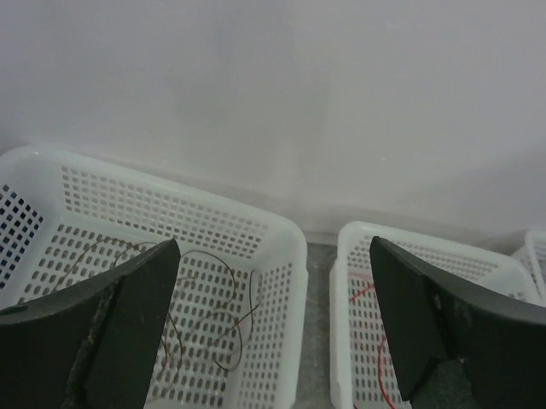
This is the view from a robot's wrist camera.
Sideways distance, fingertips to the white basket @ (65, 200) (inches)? 10.3 in to the left
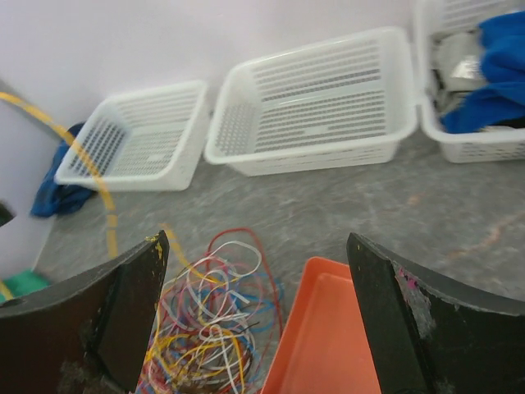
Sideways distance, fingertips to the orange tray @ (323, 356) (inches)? 3.4 in to the right
